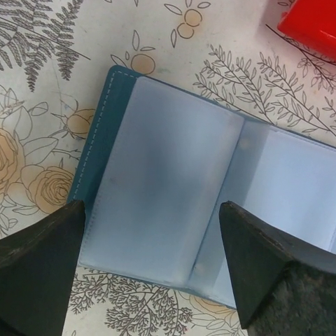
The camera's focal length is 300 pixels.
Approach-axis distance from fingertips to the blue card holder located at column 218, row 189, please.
Roughly 0.013 m.
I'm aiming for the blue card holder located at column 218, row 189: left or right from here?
Right.
